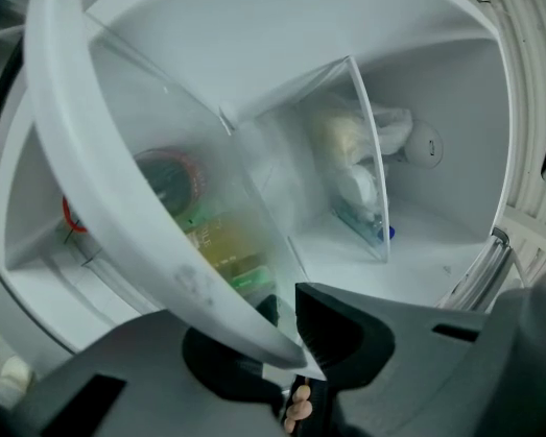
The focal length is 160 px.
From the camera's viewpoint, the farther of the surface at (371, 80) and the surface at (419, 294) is the surface at (371, 80).
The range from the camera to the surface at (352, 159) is 31 centimetres.
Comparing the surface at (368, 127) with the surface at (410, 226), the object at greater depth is the surface at (410, 226).
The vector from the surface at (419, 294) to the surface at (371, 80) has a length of 52 centimetres.
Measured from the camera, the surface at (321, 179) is 50 centimetres away.
